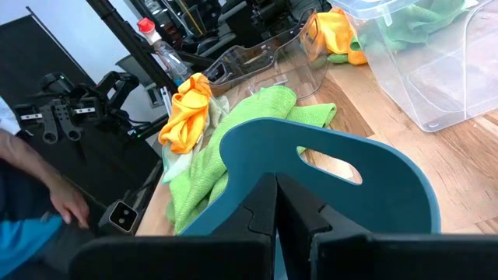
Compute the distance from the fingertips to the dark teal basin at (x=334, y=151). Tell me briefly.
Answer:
My estimate: 63 mm.
